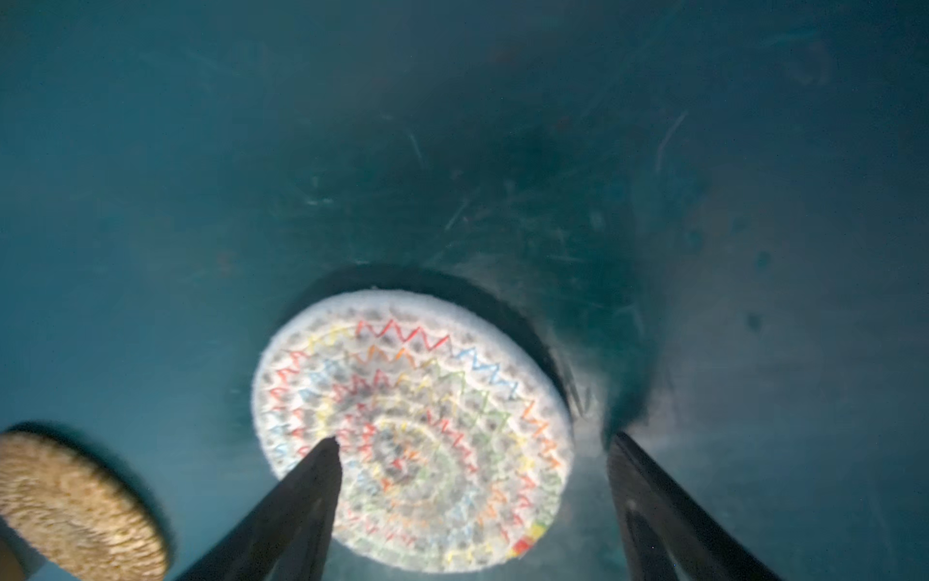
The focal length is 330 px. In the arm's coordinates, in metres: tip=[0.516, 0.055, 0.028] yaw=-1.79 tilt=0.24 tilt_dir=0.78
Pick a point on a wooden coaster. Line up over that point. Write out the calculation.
Wooden coaster: pixel (79, 511)
Going straight down, the gripper lands at: (464, 444)
Gap right in the image ≈ -0.197 m
Gap up in the image ≈ -0.085 m
Image right, in the arm's axes = (cos(yaw), sin(yaw)) = (cos(-1.79), sin(-1.79)) = (-0.217, -0.976)
Image up, in the arm's axes = (-sin(yaw), cos(yaw)) = (0.976, -0.217)
Move = gap right × image right + gap up × image up = -0.197 × (-0.217, -0.976) + (-0.085) × (0.976, -0.217) = (-0.040, 0.211) m
Goal = tip + move = (0.516, 0.055) + (-0.040, 0.211) = (0.476, 0.266) m
Distance to move = √((-0.040)² + 0.211²) = 0.215 m
Lined up to begin with (within 0.02 m)? 0.215 ≥ 0.02, so no
